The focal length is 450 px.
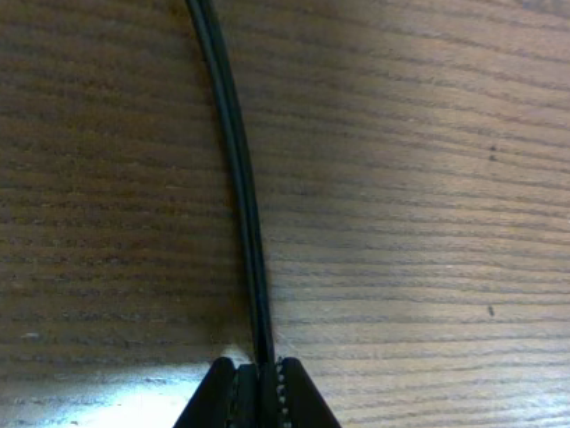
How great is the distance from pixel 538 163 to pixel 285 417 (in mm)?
100

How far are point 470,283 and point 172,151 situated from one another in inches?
3.44

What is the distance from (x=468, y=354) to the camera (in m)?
0.131

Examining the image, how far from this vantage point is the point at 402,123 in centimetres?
11.0

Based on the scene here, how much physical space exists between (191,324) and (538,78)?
0.355 feet

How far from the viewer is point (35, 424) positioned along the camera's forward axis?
0.090 metres

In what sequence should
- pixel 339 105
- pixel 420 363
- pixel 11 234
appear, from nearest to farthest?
pixel 11 234 < pixel 339 105 < pixel 420 363

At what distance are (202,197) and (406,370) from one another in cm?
7.3

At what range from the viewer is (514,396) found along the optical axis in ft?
0.462

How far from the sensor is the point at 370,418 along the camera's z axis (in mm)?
122

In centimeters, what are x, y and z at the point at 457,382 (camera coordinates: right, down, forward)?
(4.9, 4.8, 13.1)

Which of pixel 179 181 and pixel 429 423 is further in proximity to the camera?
pixel 429 423

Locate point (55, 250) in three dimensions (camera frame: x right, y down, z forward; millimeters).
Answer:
(-45, 7, 86)

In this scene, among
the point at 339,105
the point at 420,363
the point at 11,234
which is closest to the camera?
the point at 11,234

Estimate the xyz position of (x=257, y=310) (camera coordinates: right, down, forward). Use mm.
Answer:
(-7, 22, 102)

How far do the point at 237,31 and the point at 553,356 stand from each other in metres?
0.134

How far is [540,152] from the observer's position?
0.127m

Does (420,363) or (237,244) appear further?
(420,363)

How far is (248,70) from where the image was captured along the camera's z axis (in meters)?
0.094

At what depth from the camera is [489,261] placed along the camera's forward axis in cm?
12.7

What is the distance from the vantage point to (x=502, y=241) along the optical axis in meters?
0.128

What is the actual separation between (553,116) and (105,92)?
0.115 meters
